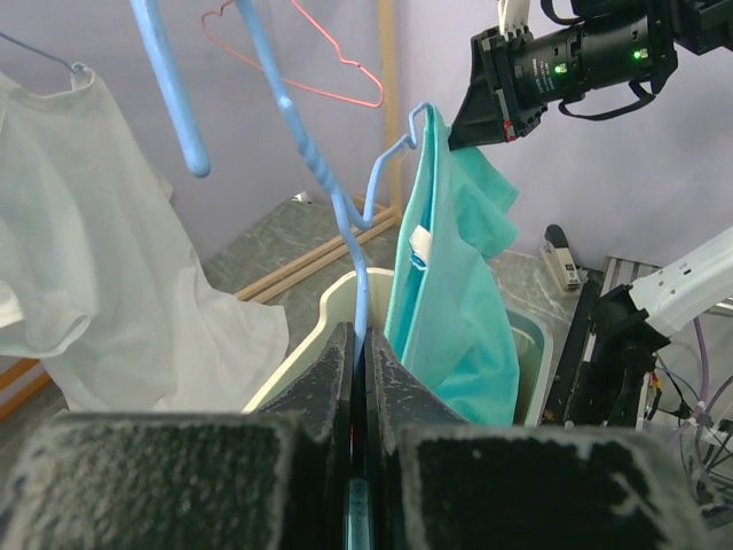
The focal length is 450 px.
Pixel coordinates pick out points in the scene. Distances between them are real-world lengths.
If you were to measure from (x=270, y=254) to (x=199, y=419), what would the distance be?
935 mm

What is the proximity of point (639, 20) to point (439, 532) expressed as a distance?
41.2 centimetres

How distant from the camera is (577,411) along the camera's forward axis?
602 millimetres

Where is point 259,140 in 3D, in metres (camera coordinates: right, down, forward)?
(-0.233, -0.303, 0.982)

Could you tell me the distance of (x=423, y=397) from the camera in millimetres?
87

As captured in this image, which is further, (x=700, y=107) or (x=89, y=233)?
(x=700, y=107)

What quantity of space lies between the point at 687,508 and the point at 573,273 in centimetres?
81.0

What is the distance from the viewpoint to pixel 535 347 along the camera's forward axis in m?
0.481

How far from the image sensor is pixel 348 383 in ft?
0.316

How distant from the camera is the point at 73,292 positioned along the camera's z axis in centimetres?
46.8

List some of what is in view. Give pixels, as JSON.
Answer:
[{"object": "shirt", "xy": [452, 287]}]

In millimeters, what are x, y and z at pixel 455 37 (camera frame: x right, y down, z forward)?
(149, -400, 739)

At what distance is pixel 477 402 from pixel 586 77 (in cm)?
30.5

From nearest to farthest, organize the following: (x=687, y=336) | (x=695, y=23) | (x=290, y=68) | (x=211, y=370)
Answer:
(x=695, y=23), (x=211, y=370), (x=687, y=336), (x=290, y=68)

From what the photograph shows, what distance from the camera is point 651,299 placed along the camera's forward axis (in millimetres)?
527

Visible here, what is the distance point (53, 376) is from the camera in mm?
471

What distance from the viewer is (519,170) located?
824mm

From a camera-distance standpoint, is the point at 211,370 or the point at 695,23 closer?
the point at 695,23
